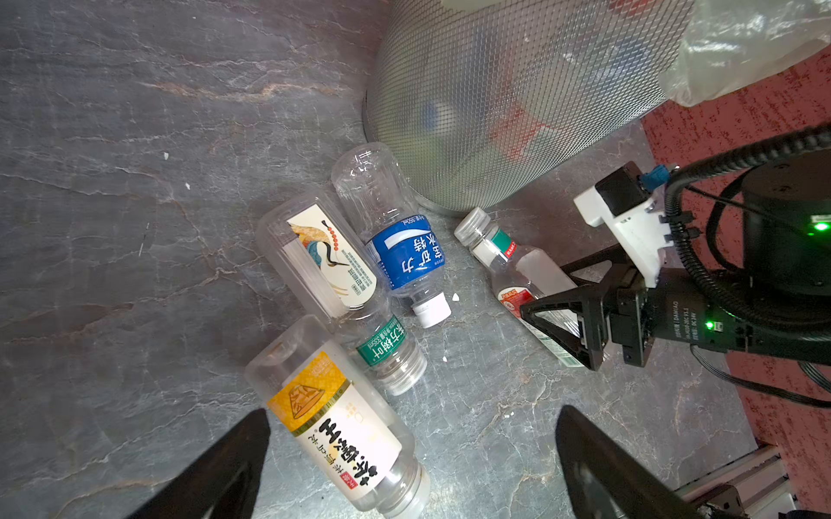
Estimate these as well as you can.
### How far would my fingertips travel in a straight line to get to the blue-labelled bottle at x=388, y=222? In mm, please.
178 mm

